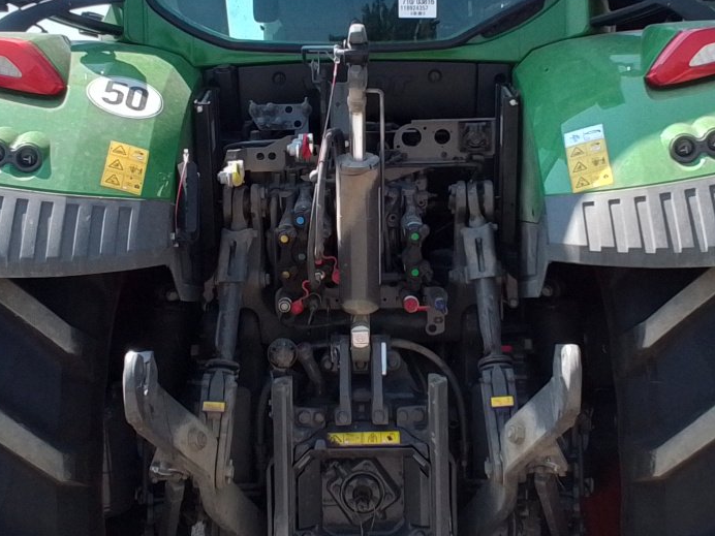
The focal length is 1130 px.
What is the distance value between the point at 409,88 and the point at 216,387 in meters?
1.01

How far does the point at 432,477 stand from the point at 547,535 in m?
0.39

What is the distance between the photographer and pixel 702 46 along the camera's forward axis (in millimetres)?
2282

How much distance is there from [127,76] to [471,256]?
33.4 inches

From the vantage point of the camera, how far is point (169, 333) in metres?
2.66

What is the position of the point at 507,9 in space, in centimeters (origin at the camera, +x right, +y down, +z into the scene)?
(39, -67, 288)

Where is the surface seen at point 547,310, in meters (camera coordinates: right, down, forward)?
(0.44, 0.10, 2.64)

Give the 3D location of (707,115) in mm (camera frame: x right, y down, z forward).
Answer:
(680, -298, 2182)

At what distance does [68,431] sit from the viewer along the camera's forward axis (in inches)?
86.2

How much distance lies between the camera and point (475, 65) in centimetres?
288

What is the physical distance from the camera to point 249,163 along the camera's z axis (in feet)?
8.47

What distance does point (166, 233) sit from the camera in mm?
2248

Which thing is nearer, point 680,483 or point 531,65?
point 680,483

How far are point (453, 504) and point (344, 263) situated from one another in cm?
56

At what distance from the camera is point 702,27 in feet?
7.53

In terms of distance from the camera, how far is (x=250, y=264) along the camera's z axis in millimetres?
2503

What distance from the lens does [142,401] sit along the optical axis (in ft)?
6.53

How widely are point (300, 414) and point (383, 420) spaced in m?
0.18

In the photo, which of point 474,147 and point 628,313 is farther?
point 474,147

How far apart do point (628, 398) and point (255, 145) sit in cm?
101

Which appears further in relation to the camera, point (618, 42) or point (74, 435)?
point (618, 42)
